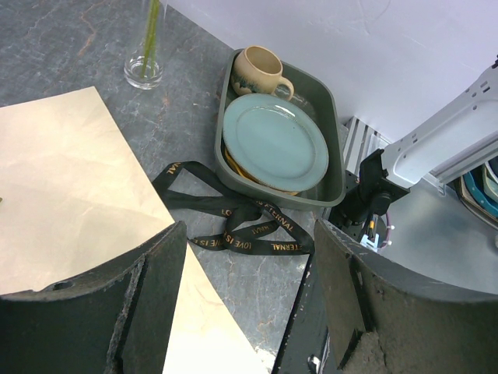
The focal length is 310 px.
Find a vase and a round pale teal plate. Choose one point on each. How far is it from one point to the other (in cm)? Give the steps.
Vase: at (144, 62), depth ≈ 53.8 cm
Round pale teal plate: at (272, 139), depth ≈ 58.9 cm
Gap across the image ≈ 26.5 cm
Depth gap = 58.9 - 53.8 = 5.1 cm
Distance = sqrt(gap across the image^2 + depth gap^2) = sqrt(26.5^2 + 5.1^2) = 27.0 cm
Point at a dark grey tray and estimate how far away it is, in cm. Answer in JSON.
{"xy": [313, 97], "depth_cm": 72.4}
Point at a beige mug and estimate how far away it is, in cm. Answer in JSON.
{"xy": [257, 70], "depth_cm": 58.3}
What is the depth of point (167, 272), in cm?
11.5
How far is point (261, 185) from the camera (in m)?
0.51
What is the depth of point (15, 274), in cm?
34.9
